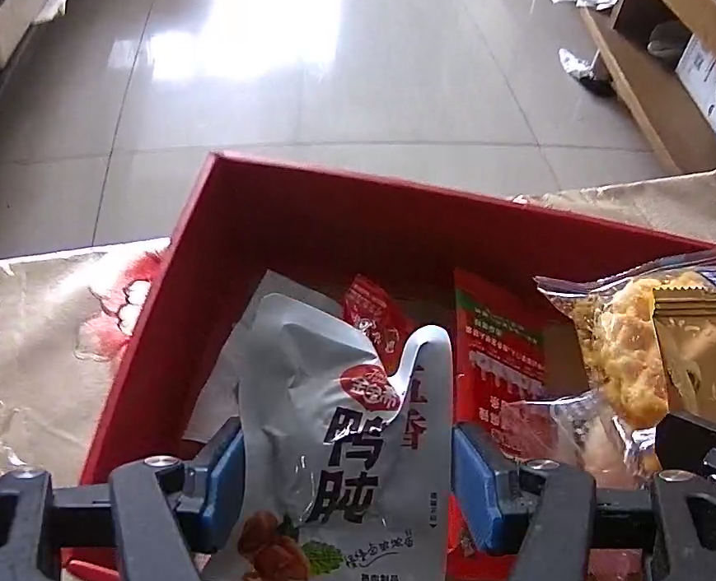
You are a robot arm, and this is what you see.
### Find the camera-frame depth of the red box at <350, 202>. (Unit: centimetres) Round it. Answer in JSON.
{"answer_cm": 26}

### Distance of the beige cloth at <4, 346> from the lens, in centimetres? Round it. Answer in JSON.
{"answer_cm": 26}

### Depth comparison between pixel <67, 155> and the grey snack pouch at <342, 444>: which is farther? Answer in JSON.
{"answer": "pixel <67, 155>"}

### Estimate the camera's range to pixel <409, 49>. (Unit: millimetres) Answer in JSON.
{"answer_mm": 913}

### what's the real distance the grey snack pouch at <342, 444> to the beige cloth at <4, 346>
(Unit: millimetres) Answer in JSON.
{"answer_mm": 208}

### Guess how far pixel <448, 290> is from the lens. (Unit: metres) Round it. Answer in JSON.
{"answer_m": 0.29}

